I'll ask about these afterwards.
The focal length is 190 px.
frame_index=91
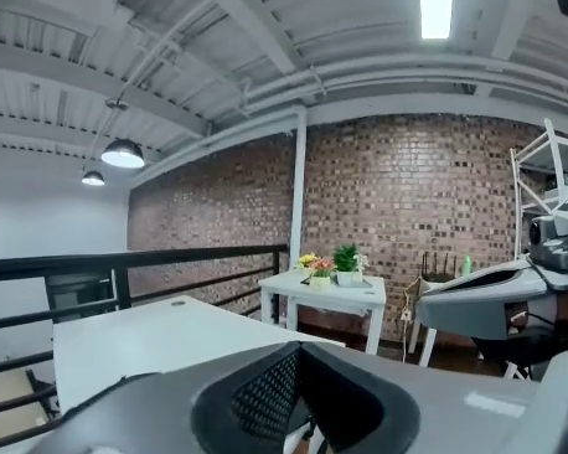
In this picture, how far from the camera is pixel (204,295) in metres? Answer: 2.84 m
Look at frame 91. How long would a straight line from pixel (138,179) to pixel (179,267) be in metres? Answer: 3.00 m
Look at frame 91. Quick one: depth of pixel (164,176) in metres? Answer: 3.81 m
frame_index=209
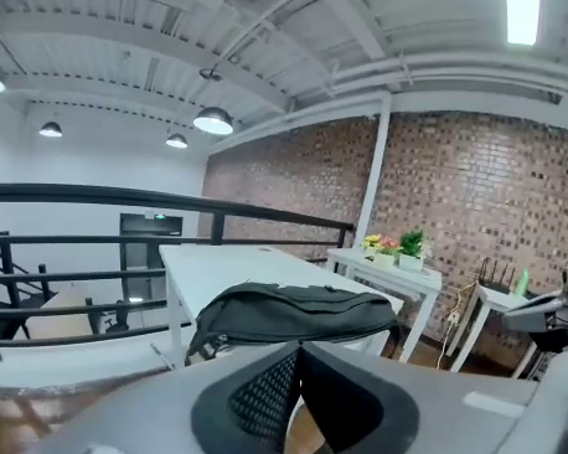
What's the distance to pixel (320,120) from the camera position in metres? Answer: 2.66 m
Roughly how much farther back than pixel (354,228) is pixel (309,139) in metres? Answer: 0.69 m
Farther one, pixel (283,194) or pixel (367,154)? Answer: pixel (283,194)
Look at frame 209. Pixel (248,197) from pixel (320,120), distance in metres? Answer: 2.09 m
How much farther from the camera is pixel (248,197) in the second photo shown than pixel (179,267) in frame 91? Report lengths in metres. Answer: 0.70 m
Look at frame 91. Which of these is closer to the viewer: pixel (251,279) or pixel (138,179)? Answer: pixel (251,279)
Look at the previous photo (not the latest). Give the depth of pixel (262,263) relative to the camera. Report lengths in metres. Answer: 2.30 m
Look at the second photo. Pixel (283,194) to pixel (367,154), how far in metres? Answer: 1.50 m
